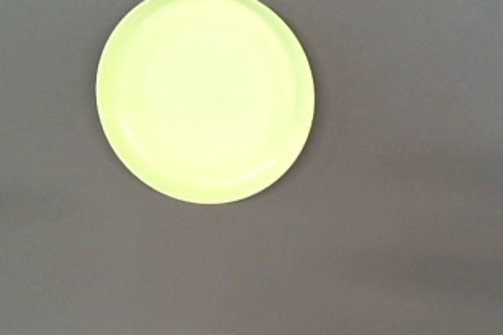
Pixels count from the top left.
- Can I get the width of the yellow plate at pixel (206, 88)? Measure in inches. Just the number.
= 7.3
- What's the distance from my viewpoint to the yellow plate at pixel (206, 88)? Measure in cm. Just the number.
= 52.5
